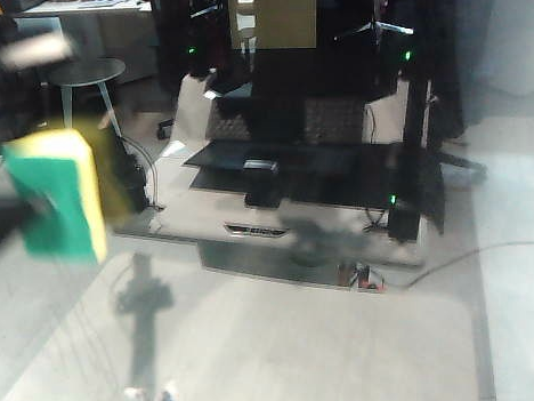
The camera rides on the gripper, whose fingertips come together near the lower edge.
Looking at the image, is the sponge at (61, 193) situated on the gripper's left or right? Left.
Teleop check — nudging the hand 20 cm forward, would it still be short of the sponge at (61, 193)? Yes.
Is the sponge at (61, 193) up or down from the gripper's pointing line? Down.
